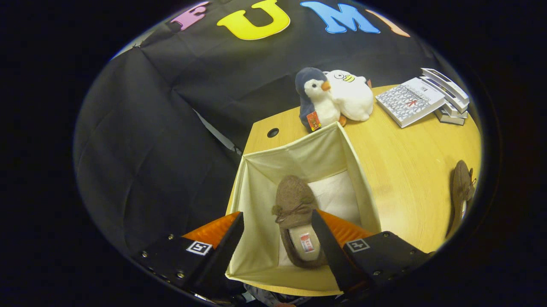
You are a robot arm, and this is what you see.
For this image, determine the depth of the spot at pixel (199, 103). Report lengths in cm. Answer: Roughly 68.5cm
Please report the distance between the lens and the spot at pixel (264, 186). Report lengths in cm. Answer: Roughly 29.8cm
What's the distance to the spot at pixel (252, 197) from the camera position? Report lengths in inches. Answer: Roughly 9.9in
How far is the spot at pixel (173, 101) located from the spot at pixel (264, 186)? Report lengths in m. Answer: Roughly 0.773m
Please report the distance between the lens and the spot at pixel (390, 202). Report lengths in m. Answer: Roughly 0.215m
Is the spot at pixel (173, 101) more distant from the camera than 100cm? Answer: No
